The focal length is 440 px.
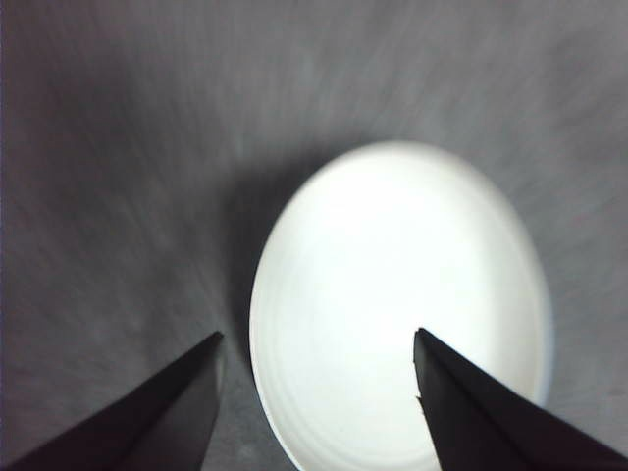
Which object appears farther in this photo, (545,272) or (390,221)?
(545,272)

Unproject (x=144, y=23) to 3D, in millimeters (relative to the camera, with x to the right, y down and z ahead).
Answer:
(-100, -121, 253)

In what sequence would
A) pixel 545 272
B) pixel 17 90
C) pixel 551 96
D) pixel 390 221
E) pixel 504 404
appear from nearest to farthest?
pixel 504 404 → pixel 17 90 → pixel 390 221 → pixel 545 272 → pixel 551 96

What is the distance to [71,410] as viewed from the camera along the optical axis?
0.695 ft

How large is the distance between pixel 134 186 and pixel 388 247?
15.0cm

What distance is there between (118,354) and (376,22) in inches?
10.36

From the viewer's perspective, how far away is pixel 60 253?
0.22 metres

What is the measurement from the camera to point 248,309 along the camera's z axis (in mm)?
248

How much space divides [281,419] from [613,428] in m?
0.26

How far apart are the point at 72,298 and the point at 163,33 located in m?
0.15

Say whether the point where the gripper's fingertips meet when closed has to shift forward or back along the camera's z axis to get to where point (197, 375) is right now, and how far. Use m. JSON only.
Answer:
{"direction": "back", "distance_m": 0.024}

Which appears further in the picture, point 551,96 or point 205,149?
point 551,96

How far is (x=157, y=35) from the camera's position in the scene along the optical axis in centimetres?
25.5

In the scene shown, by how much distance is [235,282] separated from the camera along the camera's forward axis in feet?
0.82

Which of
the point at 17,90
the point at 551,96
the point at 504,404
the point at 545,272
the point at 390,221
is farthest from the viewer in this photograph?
the point at 551,96

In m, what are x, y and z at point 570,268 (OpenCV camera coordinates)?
(0.186, 0.024, 0.335)

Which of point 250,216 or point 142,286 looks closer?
point 142,286

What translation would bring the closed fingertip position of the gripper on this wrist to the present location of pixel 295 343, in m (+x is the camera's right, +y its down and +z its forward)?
(-0.015, 0.029, 0.121)

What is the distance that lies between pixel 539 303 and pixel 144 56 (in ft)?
0.94

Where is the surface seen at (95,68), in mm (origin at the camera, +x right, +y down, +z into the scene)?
(-121, -90, 241)

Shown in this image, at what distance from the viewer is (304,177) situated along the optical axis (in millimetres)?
273

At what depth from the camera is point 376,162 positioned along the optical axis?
278 millimetres

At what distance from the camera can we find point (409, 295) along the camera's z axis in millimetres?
278

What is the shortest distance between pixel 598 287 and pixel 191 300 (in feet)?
0.98

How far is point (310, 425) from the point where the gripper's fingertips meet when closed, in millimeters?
131

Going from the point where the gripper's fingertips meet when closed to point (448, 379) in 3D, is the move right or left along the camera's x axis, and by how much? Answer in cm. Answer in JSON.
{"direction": "right", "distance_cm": 2.6}

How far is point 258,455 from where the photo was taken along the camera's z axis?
23.9 centimetres
